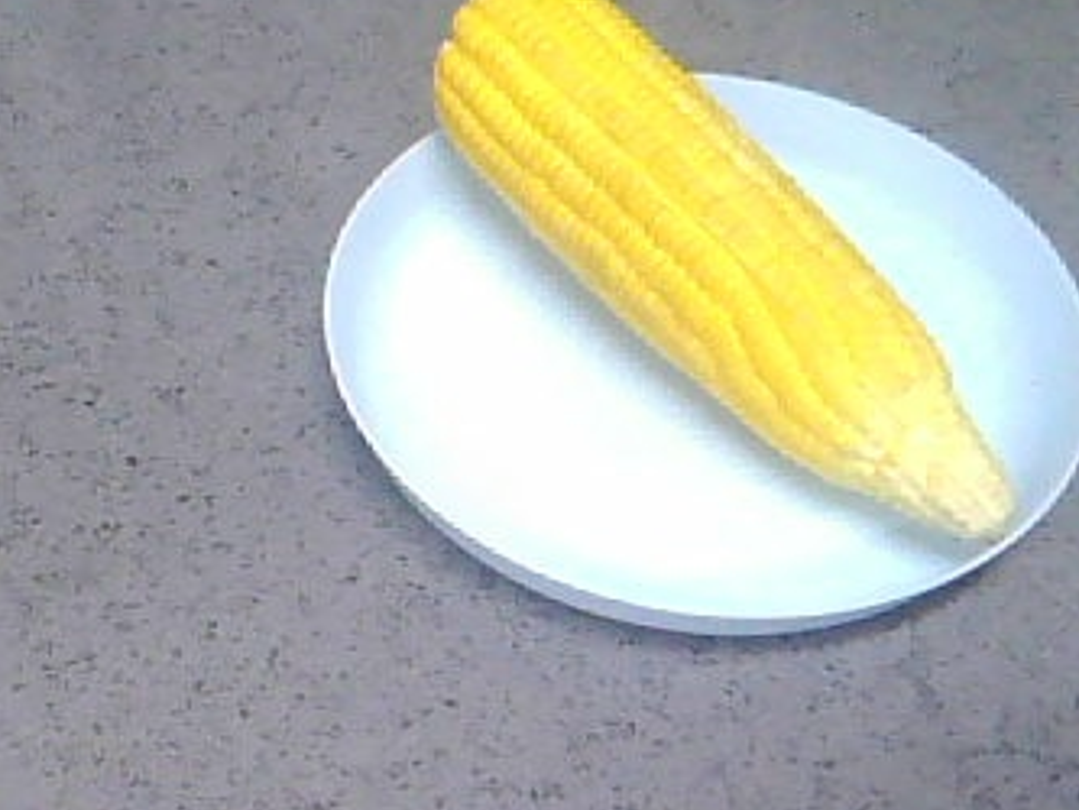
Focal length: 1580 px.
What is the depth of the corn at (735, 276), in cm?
37.8
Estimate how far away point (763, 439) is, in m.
0.382
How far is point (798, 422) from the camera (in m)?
0.355
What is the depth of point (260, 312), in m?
0.412
